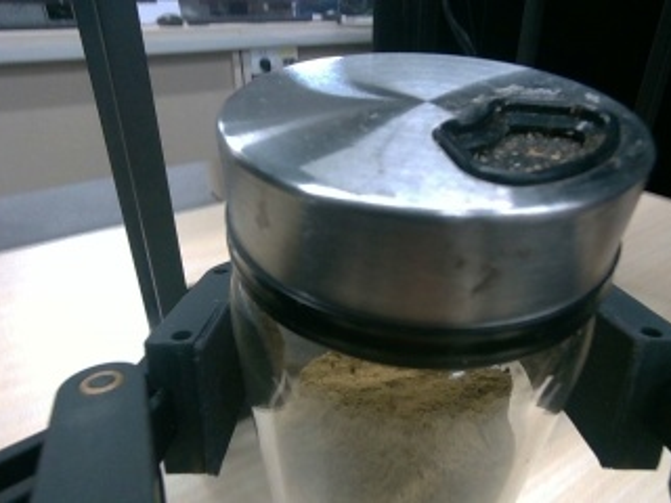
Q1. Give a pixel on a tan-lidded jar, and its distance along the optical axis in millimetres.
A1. I don't see any tan-lidded jar in this image.

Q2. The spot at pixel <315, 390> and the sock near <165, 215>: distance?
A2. I don't see any sock in this image.

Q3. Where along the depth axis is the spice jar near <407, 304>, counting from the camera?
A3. Roughly 53 mm.

